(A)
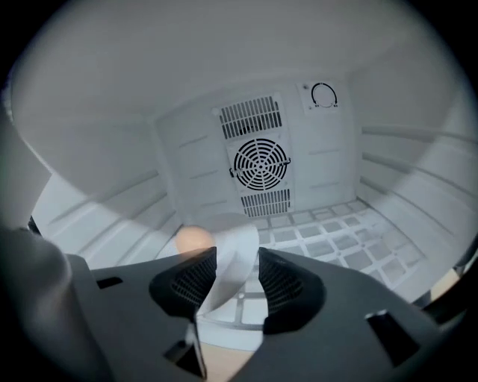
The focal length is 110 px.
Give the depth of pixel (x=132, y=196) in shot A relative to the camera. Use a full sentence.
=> The camera is separated from pixel (x=132, y=196) in shot A by 4.9 inches.
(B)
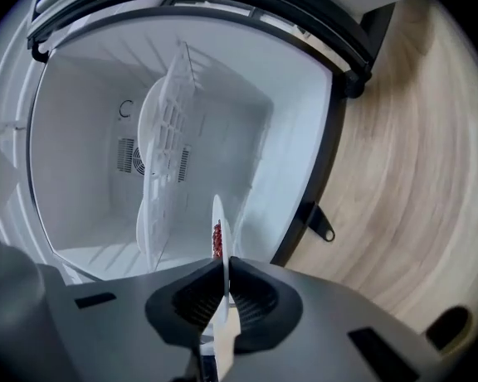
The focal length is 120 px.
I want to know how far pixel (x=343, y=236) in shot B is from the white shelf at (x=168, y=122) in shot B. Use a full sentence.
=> The Euclidean distance from pixel (x=343, y=236) in shot B to the white shelf at (x=168, y=122) in shot B measures 10.4 inches.
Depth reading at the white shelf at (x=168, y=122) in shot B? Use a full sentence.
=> Along the camera's viewing axis, the white shelf at (x=168, y=122) in shot B is 5.7 inches out.
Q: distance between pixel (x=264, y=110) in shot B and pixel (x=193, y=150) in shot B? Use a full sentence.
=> Pixel (x=193, y=150) in shot B lies at a distance from pixel (x=264, y=110) in shot B of about 7.4 inches.
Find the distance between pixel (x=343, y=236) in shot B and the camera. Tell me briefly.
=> Pixel (x=343, y=236) in shot B sits 4.6 inches from the camera.
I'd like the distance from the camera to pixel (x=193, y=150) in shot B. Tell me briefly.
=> The depth of pixel (x=193, y=150) in shot B is 11.4 inches.
